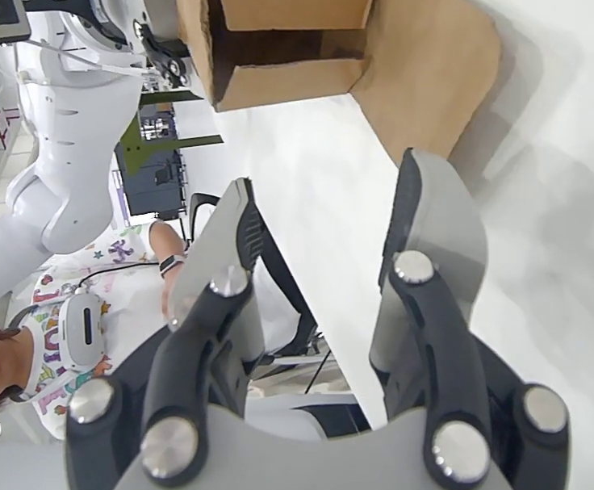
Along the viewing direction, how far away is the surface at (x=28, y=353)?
The camera is 84.7 centimetres from the surface at (x=28, y=353).
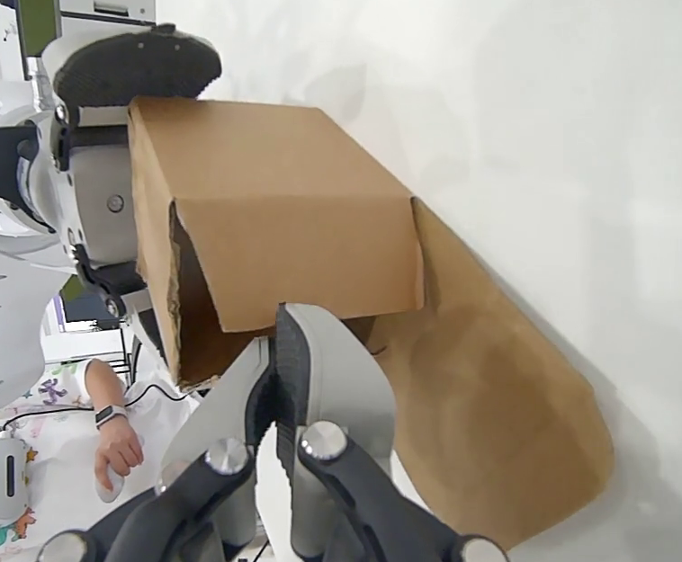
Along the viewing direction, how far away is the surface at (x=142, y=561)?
The camera is 5.7 centimetres from the surface at (x=142, y=561).
